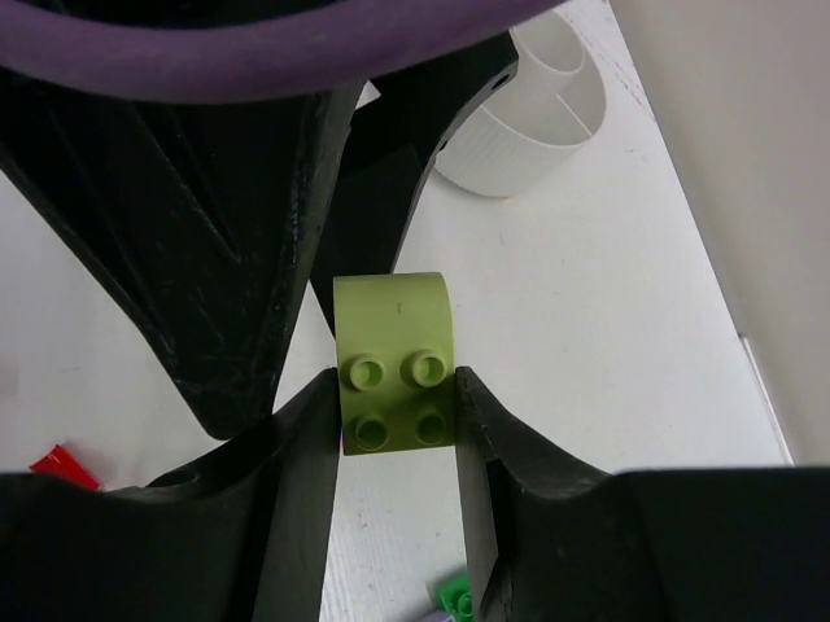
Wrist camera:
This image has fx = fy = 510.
### Picture-wise, does getting the white cup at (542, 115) to the yellow-green curved brick at (393, 318) require moving it down or up?
down

### The white cup doesn't move. Which way, right or left, does the yellow-green curved brick at (393, 318) need to travel in the image to reach it?
right

### Destination is the yellow-green curved brick at (393, 318). Moving the white cup there: closer to the camera or farther from the camera?
closer

### Is the yellow-green curved brick at (393, 318) narrow enough to fit between the fingers when they open to 0.6 inches? Yes or no?
No.

